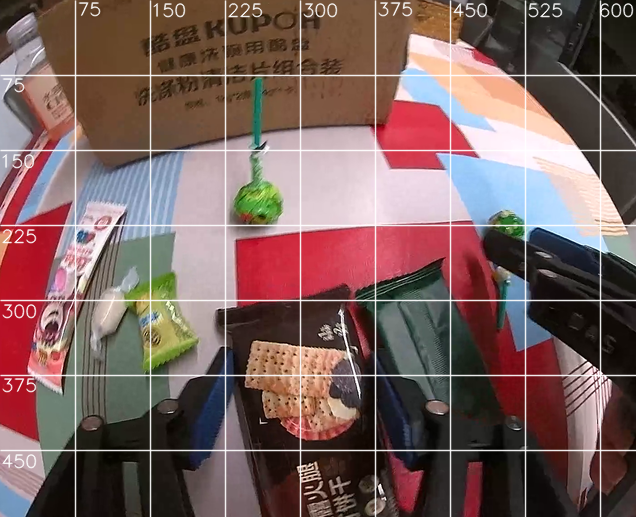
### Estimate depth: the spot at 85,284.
around 12 cm

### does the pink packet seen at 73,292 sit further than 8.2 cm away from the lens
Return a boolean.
true

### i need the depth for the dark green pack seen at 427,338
around 12 cm

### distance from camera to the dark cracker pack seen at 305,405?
around 10 cm

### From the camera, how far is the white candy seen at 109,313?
around 11 cm

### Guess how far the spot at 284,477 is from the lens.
around 8 cm

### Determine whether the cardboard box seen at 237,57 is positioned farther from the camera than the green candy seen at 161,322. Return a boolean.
true

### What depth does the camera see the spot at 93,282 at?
around 13 cm

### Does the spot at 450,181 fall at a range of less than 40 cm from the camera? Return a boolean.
true

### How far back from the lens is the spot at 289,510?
around 7 cm

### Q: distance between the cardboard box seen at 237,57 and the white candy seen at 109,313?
around 16 cm

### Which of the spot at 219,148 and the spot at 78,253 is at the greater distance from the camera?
the spot at 219,148

